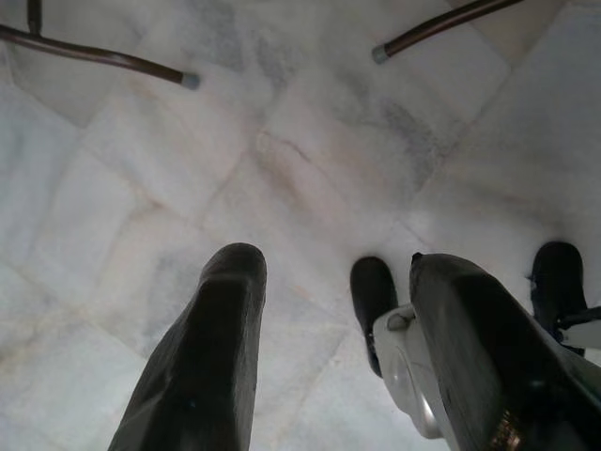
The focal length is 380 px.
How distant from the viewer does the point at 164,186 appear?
69.2 centimetres

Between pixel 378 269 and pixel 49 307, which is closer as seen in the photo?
pixel 378 269

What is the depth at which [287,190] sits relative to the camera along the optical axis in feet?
2.20

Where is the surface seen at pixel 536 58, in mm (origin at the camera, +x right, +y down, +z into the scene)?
(380, -275, 635)

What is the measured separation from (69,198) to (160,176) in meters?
0.18

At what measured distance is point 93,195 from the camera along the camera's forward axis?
708 mm

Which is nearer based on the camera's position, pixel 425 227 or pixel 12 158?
pixel 425 227

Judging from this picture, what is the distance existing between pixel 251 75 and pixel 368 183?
282mm

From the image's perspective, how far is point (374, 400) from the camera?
2.122 feet

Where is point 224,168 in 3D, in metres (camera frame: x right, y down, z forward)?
(-0.143, -0.100, 0.681)

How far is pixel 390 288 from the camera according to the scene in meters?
0.60

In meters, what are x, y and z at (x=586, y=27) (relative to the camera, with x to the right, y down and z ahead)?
(0.455, -0.322, 0.629)

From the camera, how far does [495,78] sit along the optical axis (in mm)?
640

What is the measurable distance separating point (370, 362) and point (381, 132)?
0.38 m

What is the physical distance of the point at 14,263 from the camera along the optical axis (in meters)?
0.73

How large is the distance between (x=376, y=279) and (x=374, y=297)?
3.3cm

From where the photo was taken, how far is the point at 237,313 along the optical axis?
0.07m

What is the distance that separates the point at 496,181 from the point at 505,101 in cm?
13.4

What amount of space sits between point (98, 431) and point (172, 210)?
16.94 inches

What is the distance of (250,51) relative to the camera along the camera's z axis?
0.68 m

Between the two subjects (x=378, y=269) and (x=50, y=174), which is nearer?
(x=378, y=269)
